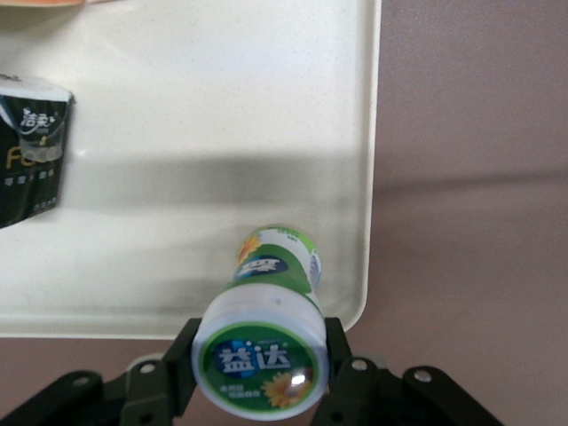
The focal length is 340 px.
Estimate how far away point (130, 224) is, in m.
0.217
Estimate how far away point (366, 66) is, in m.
0.181
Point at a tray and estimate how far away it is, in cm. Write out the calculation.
Position in the image: (224, 123)
Endpoints: (65, 169), (372, 169)
Size in the image = 372 - 65 = 307 px
Real size ≈ 18.5 cm
Distance = focal length · real size / size in the image = 340 · 18.5 / 307 = 20.5 cm
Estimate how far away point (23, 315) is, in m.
0.244
